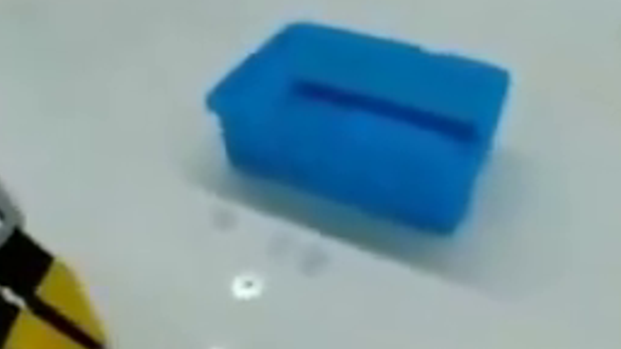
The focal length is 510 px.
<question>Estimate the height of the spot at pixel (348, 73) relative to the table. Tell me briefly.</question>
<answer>Its height is 25 mm.</answer>
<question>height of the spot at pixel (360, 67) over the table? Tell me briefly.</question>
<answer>It's 32 mm up.</answer>
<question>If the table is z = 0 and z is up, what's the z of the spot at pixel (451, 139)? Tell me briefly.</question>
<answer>It's 0 mm up.</answer>
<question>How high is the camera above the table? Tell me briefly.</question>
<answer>The camera is at 233 mm.</answer>
